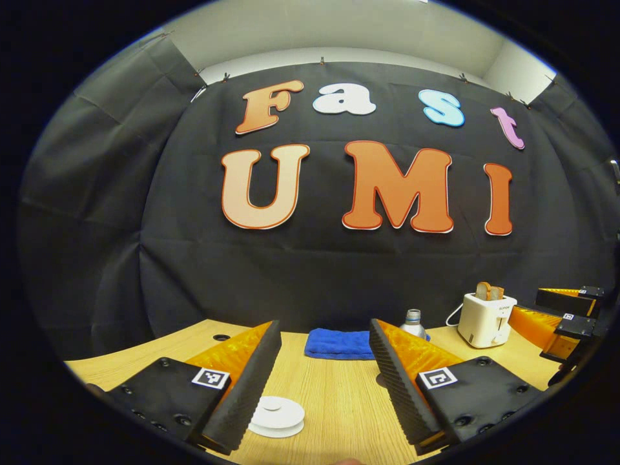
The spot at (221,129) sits 69 cm from the camera.
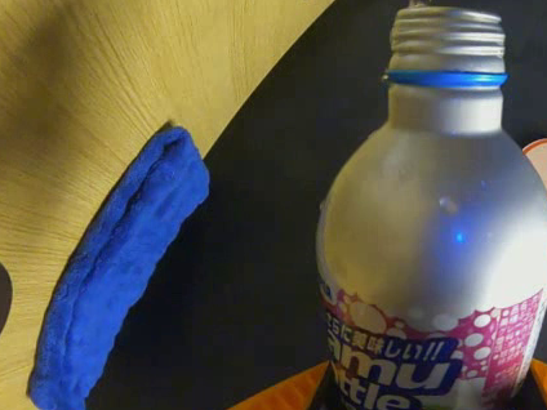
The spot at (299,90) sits 49 cm from the camera.
